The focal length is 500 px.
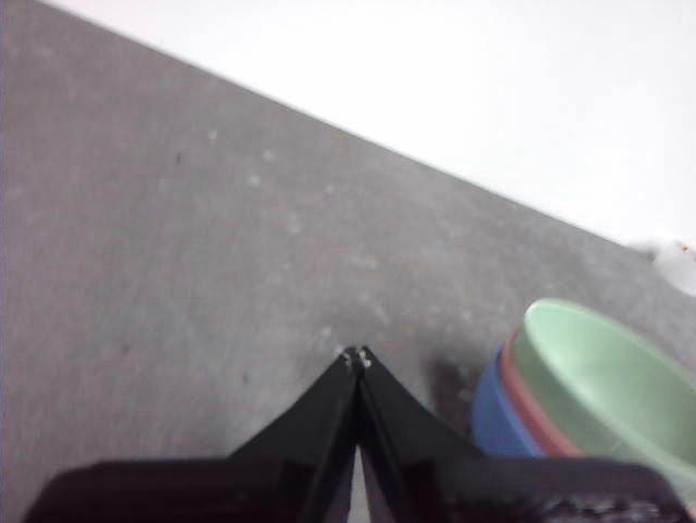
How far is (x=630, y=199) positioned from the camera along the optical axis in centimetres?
96.8

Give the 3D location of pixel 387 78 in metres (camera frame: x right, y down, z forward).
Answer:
(0.060, -0.277, 0.754)

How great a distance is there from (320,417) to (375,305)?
1.228 ft

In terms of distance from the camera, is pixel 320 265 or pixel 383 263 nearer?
pixel 320 265

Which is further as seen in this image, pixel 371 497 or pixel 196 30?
pixel 196 30

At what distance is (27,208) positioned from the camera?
361 mm

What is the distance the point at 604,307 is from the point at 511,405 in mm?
518

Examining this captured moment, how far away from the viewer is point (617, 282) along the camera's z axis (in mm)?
842

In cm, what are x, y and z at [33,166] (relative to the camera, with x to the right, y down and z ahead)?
(-24.8, -7.5, 39.9)

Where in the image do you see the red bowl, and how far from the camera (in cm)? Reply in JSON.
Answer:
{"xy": [532, 404], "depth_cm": 27.8}

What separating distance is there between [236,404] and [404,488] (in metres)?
0.26

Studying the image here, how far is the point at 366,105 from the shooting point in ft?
2.55

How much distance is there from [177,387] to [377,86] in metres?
0.59

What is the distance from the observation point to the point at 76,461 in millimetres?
245

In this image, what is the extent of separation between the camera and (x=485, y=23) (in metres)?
0.72

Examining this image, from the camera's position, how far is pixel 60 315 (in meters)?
0.30

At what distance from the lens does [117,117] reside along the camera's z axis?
518 millimetres

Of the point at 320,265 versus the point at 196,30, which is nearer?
the point at 320,265

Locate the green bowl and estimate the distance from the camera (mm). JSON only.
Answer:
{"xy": [606, 377], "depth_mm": 390}
